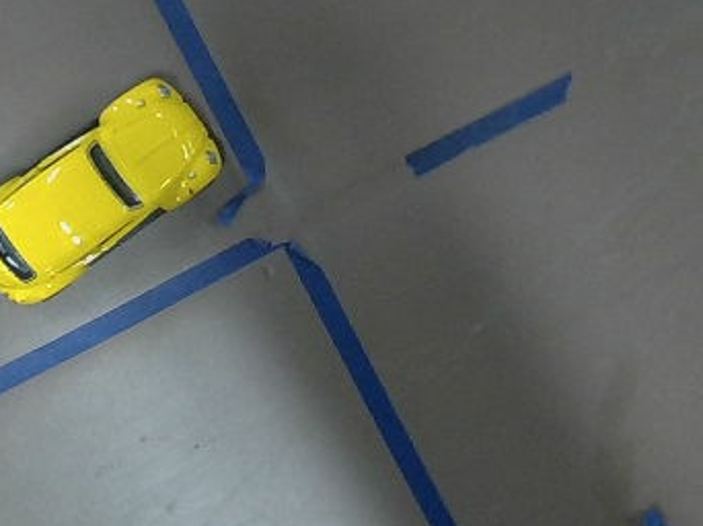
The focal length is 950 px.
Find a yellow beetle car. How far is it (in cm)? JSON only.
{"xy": [149, 153], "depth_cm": 36.3}
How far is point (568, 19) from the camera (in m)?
0.383
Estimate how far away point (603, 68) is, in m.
0.386
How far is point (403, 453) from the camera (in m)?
0.411
